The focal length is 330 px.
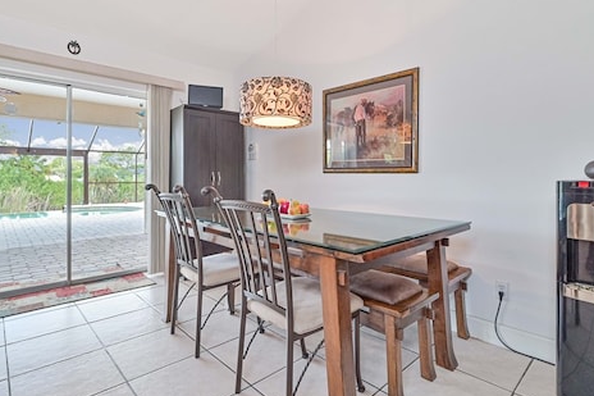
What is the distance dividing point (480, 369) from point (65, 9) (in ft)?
13.7

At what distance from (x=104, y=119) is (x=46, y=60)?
1295 mm

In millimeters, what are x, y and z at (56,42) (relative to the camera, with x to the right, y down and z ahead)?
(-2256, -1455, 2880)

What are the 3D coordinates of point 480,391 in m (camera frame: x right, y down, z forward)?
(0.96, 1.01, 1.83)

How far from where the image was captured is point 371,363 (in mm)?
2084

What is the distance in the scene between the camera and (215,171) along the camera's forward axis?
12.6 feet

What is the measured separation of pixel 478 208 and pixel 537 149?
1.68 feet

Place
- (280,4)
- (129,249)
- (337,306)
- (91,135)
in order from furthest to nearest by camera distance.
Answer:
(129,249) > (91,135) > (280,4) > (337,306)

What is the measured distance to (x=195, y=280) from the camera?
2.17 m

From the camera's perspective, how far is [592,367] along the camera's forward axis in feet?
5.44

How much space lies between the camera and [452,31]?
2.41m

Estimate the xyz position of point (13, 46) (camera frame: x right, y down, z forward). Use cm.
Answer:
(-246, -131, 264)

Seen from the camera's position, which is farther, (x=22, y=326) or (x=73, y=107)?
(x=73, y=107)

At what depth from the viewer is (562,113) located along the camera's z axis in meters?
2.03

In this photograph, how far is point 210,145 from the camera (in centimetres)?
376

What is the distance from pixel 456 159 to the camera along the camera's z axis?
2460 millimetres

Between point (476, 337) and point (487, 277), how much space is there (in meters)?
0.44

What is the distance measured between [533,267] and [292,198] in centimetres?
223

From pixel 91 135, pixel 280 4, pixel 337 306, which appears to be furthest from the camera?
pixel 91 135

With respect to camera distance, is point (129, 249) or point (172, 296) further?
point (129, 249)

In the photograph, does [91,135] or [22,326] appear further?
[91,135]

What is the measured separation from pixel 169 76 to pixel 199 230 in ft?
7.87

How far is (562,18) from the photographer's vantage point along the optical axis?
1999mm
